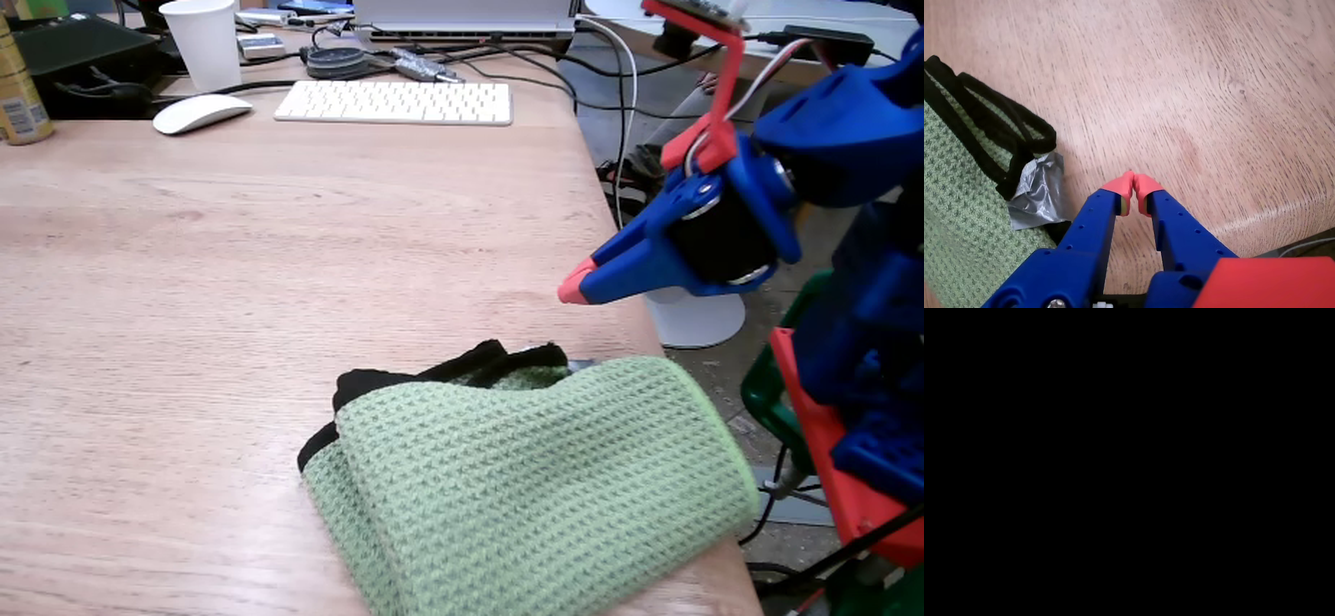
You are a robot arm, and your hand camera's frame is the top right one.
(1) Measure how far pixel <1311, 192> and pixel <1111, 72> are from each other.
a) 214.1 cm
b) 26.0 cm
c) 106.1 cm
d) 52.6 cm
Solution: b) 26.0 cm
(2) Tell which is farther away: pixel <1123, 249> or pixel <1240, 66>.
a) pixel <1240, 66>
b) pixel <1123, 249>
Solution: a) pixel <1240, 66>
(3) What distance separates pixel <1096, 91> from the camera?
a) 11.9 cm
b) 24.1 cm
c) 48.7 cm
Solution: c) 48.7 cm
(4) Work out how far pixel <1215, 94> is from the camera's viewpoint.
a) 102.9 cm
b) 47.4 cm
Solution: b) 47.4 cm
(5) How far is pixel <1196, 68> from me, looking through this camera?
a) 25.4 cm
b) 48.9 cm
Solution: b) 48.9 cm
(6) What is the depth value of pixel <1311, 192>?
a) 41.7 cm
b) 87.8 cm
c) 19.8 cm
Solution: a) 41.7 cm
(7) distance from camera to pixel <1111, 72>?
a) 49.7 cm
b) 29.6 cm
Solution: a) 49.7 cm
